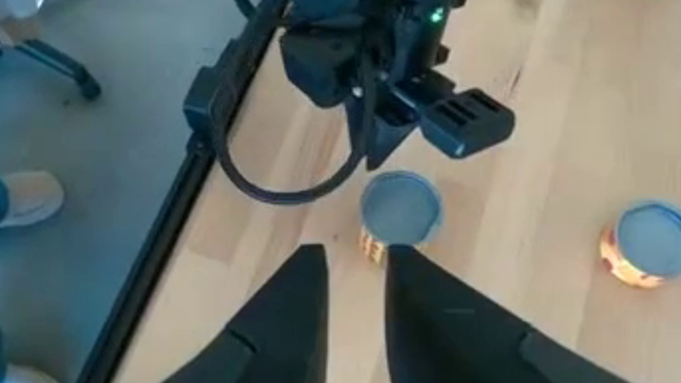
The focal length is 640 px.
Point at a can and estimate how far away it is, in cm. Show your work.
Location: (652, 237)
Opposite edges: (631, 209), (666, 280)
Apparent span = √((666 − 631)² + (280 − 209)²) = 79 px
True span ≈ 6.0 cm
Distance from the camera = focal length × true span / apparent span = 640 × 6.0 / 79 = 48.6 cm
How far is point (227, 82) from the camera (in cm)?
57.1
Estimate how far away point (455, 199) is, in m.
0.56
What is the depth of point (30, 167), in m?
1.50
